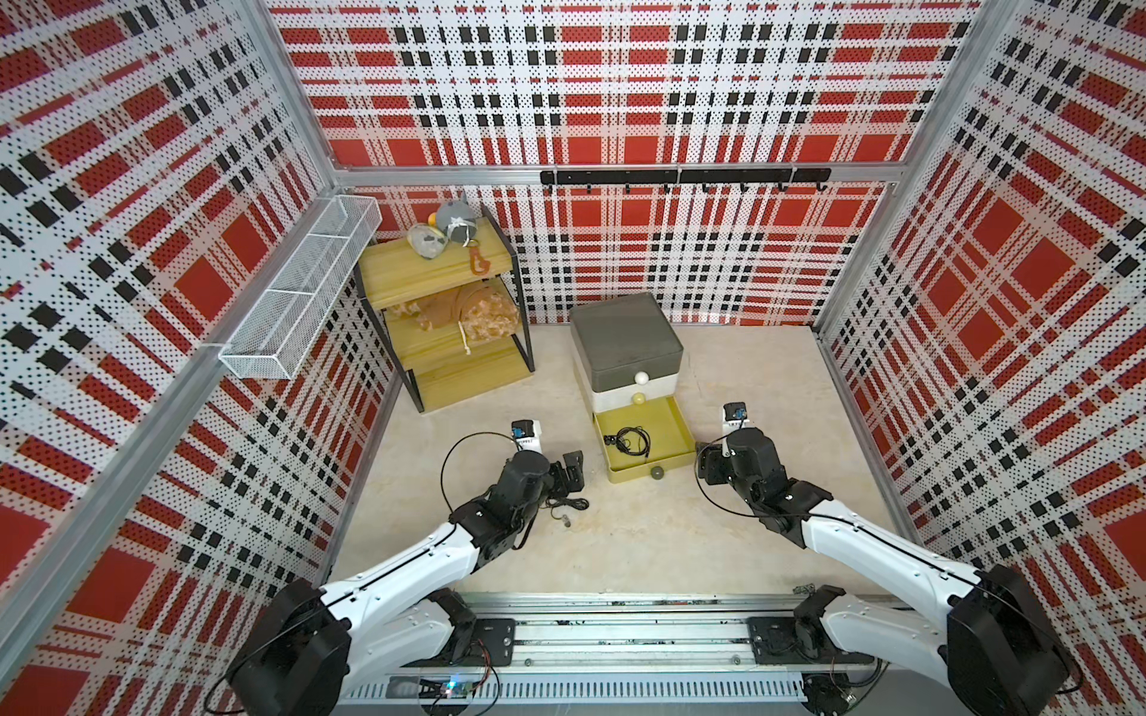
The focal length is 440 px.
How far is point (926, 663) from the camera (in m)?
0.49
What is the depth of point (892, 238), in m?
1.00
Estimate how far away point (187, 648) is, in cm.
59.9
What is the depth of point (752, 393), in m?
1.09
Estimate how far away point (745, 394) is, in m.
1.09
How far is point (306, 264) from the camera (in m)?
0.82
